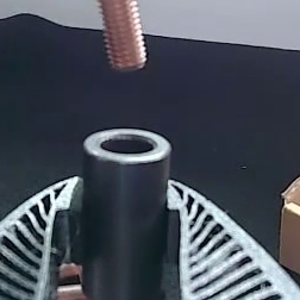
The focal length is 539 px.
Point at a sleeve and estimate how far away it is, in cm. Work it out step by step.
Location: (125, 238)
Edge pixels: (82, 217), (166, 221)
Apparent size = sqrt((166 - 82)**2 + (221 - 217)**2) = 84 px
Real size ~ 1.9 cm
Depth = focal length * real size / apparent size = 539 * 1.9 / 84 = 12.2 cm
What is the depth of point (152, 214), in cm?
12.0
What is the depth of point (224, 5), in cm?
46.5
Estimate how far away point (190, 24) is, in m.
0.485
